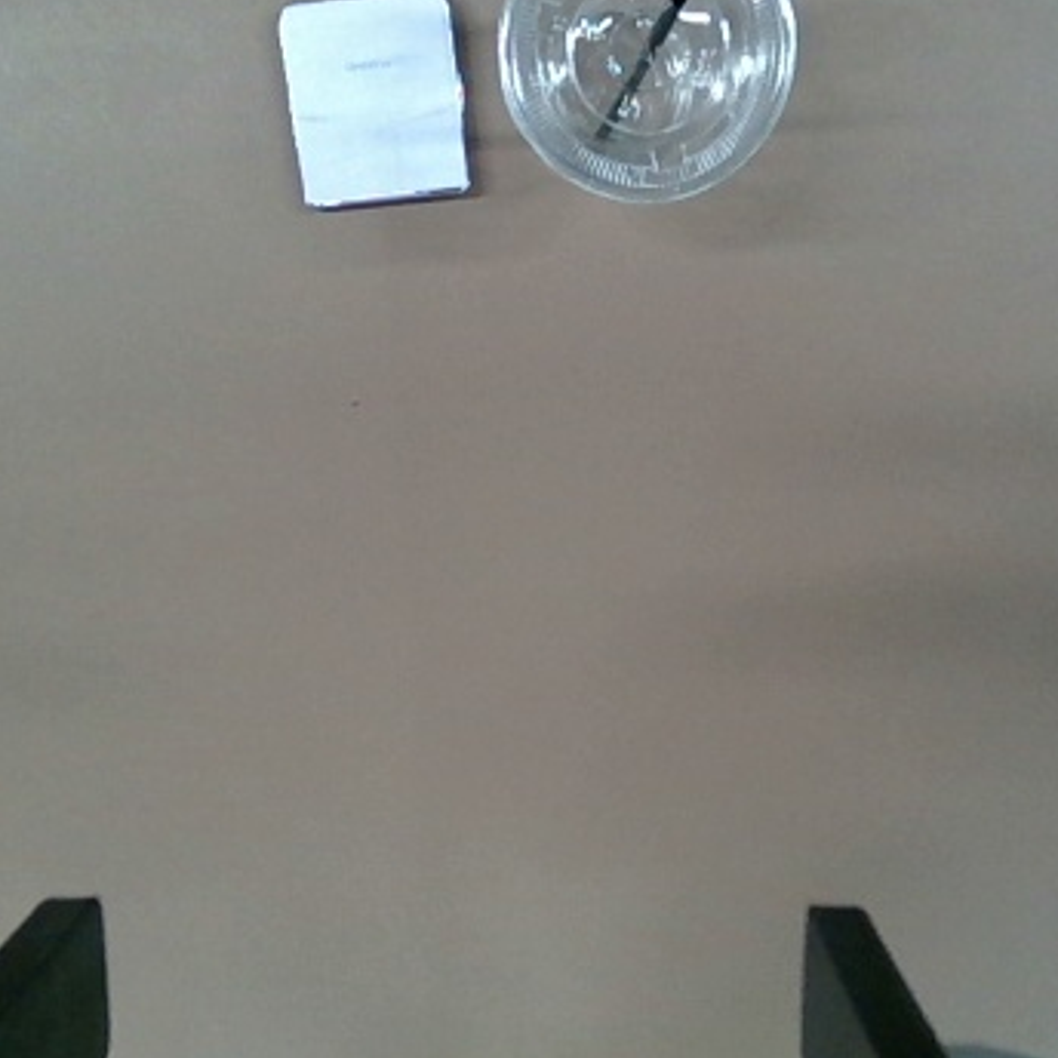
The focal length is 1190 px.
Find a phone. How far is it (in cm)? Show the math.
Position in the image: (373, 99)
Opposite edges: (290, 111), (464, 89)
Span in pixels = sqrt((464 - 290)^2 + (111 - 89)^2) = 175 px
True span ≈ 7.6 cm
Distance = focal length * true span / span in pixels = 1190 * 7.6 / 175 = 51.7 cm
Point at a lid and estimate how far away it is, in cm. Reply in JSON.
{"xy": [647, 7], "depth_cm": 39.0}
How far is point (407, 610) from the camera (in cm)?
59.7
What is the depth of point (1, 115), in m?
0.54
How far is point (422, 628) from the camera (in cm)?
60.0
